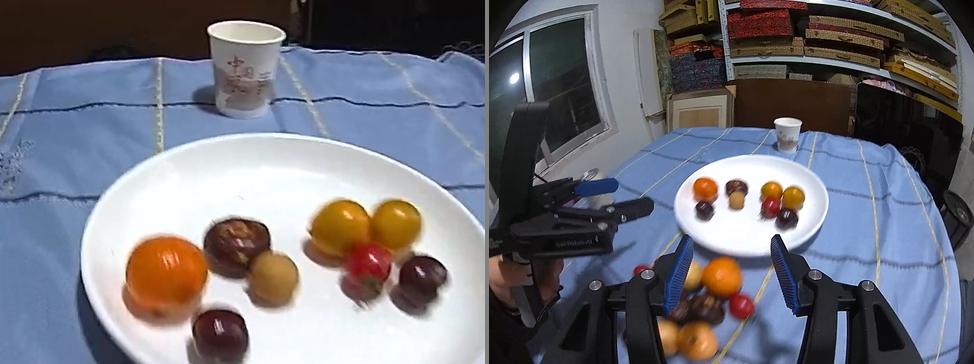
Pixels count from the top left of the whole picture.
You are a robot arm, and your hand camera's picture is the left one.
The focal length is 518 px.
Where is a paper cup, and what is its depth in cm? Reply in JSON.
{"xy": [245, 69], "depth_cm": 45.7}
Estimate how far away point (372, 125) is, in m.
0.500
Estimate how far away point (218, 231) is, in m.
0.313
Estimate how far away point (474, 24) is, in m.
1.211
